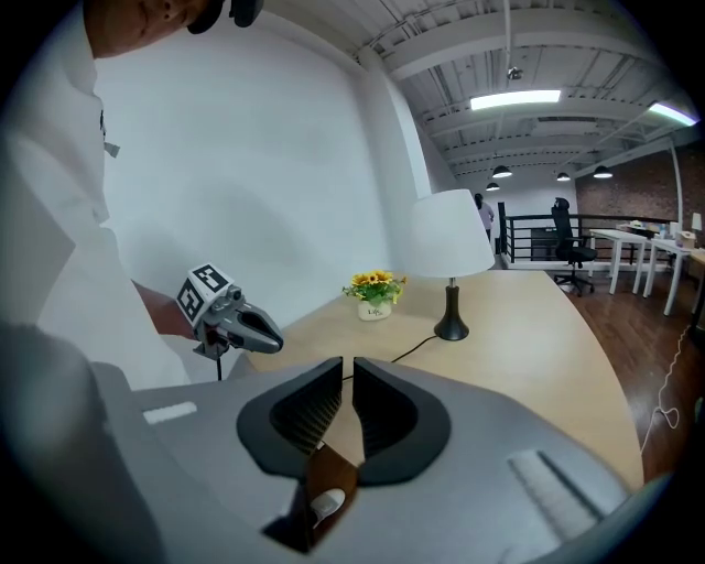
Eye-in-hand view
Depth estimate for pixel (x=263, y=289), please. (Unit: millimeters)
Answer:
601
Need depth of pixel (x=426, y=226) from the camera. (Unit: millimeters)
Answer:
325
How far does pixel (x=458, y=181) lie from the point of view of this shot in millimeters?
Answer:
4640
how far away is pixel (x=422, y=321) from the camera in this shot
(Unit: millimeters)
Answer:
509
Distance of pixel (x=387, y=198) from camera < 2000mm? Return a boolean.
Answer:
True
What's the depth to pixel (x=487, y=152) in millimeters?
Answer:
3119
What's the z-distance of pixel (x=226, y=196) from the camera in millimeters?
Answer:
478
